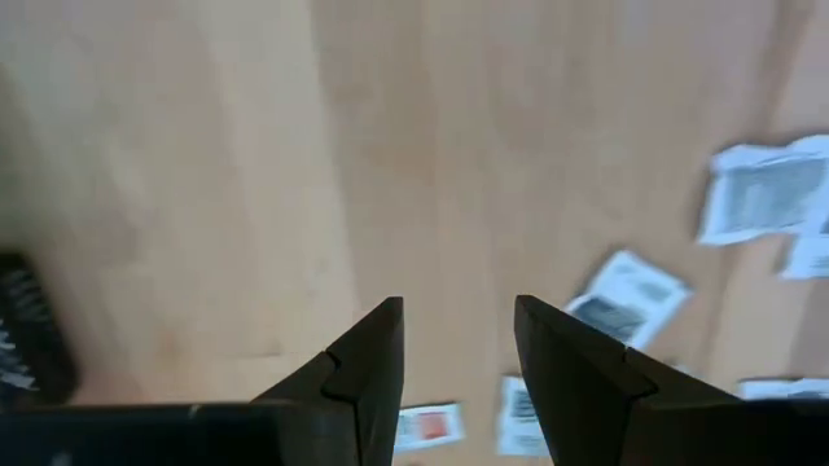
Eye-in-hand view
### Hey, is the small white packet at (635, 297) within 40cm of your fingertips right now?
Yes.

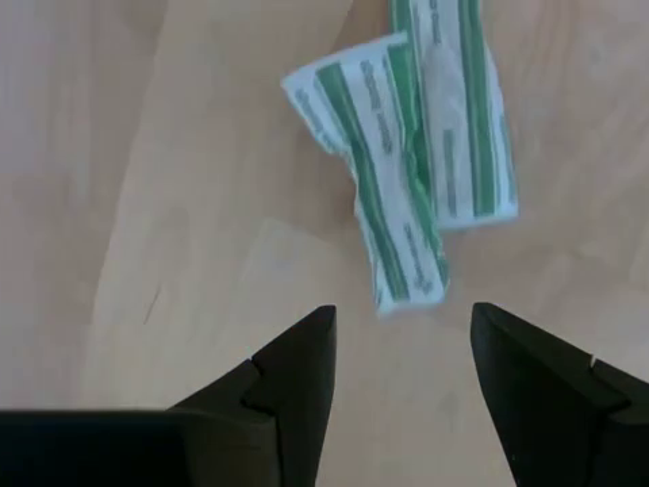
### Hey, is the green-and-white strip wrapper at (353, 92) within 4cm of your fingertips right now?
No.

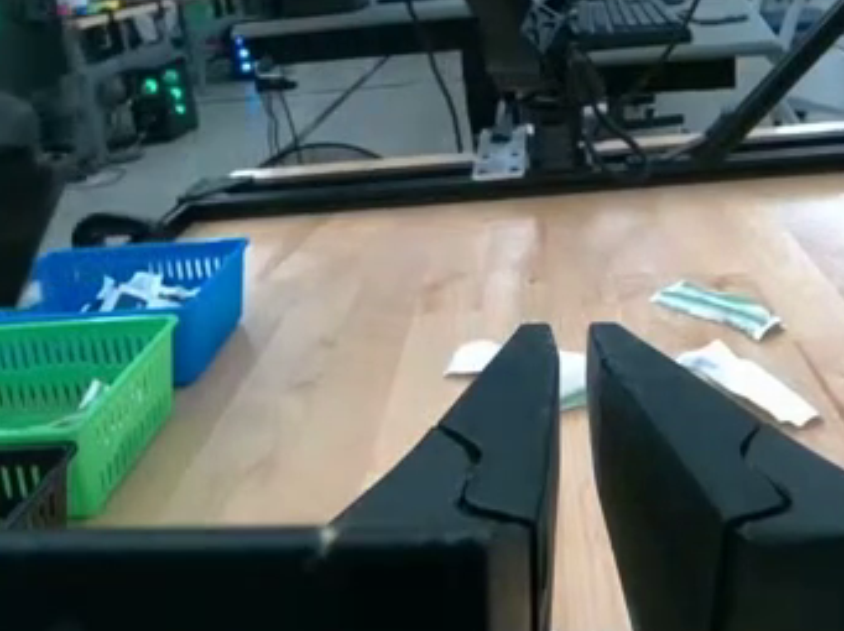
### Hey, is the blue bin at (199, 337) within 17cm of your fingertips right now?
No.

